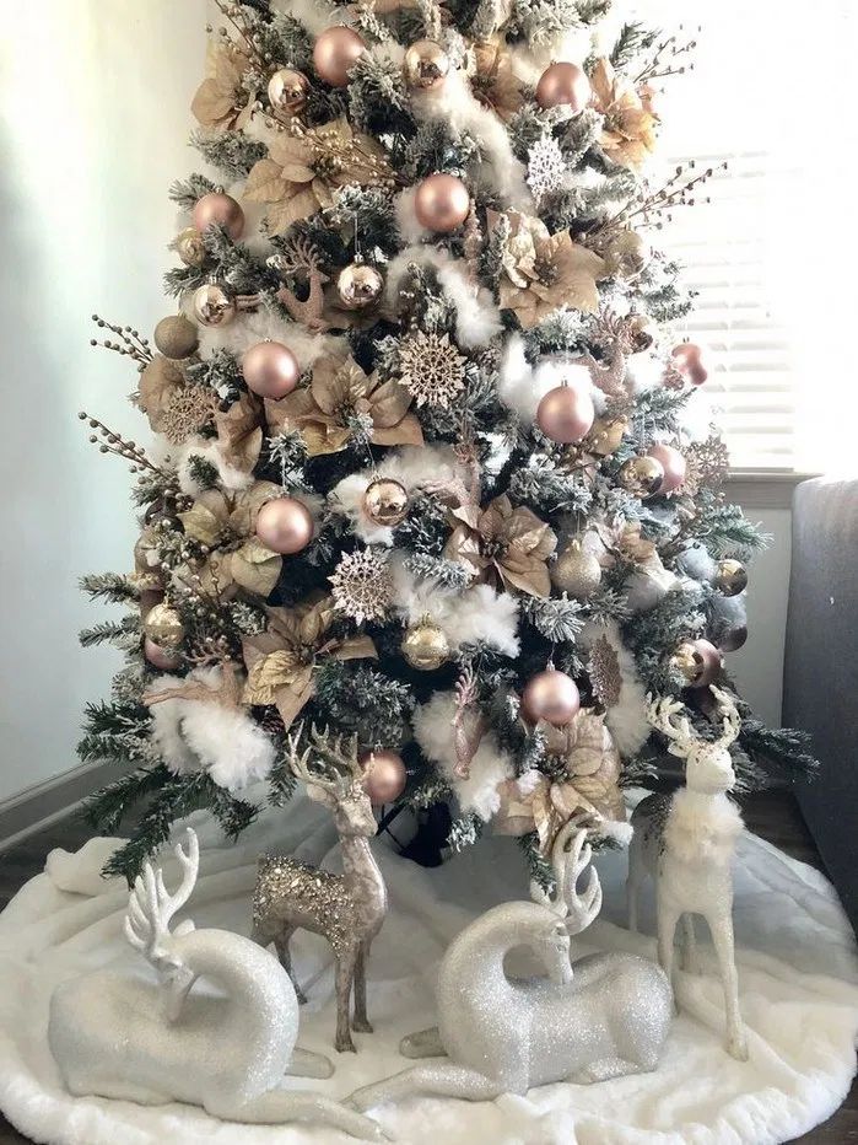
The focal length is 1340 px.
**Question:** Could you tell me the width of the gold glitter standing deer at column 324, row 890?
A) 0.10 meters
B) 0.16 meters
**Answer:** B) 0.16 meters

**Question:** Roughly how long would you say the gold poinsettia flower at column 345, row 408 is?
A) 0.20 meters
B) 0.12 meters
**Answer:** A) 0.20 meters

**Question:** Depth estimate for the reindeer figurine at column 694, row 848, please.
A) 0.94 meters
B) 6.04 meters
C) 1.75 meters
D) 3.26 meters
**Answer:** C) 1.75 meters

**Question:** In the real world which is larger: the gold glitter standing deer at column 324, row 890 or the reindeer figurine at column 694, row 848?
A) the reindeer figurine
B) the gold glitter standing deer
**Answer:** A) the reindeer figurine

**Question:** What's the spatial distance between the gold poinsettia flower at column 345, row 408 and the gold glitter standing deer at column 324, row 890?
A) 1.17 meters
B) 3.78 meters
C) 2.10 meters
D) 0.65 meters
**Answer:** D) 0.65 meters

